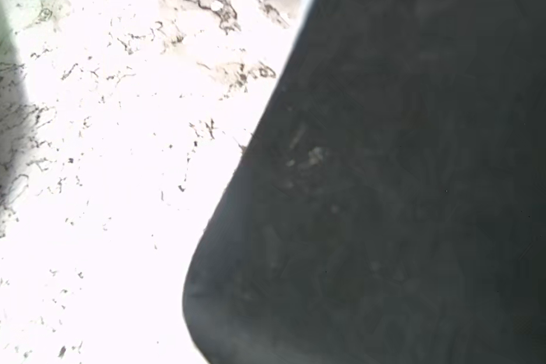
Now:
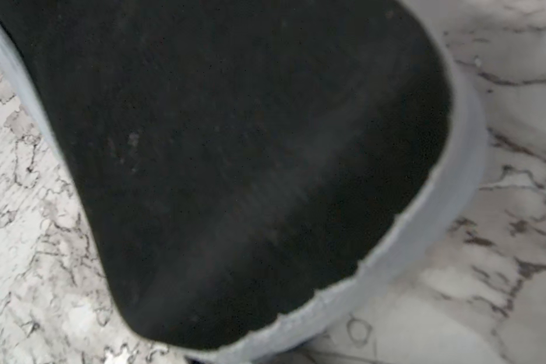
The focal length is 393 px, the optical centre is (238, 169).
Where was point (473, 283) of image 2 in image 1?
out of view
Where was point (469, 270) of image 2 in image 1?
out of view
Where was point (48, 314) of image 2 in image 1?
out of view
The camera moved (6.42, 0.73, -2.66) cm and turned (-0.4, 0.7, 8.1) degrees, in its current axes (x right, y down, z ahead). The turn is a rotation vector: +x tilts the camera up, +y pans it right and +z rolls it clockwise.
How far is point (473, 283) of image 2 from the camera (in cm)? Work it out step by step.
In image 1: out of view, so can't triangulate
Depth ≈ 9.0 cm
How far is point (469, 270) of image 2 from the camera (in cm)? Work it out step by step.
In image 1: out of view, so can't triangulate
Depth ≈ 9.1 cm
